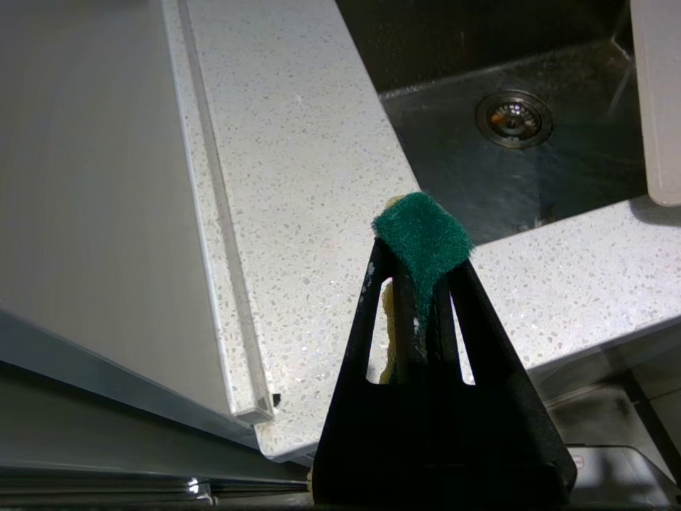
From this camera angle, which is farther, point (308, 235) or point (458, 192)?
point (458, 192)

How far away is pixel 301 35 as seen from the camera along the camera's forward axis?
0.49 metres

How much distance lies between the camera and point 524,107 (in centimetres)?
70.9

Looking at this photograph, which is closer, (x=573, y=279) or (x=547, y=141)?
(x=573, y=279)

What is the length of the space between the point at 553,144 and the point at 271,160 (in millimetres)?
470

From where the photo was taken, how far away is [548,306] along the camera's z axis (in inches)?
12.35

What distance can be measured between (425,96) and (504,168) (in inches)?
6.92

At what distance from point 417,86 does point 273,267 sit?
0.50m

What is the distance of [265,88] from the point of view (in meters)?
0.45

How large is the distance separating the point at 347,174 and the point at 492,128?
398mm

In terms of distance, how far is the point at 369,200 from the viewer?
37.6cm

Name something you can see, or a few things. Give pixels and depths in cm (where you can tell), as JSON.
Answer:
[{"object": "drain", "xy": [514, 119], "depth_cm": 69.9}, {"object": "green scouring sponge", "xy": [423, 231]}]

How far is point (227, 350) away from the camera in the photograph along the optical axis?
318 millimetres

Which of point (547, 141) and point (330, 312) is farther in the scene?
point (547, 141)

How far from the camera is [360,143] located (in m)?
0.41

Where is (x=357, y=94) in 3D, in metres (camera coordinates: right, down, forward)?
(0.017, -0.154, 0.442)

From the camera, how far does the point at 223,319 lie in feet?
1.08

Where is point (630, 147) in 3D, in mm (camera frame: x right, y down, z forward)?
(434, -161, 657)
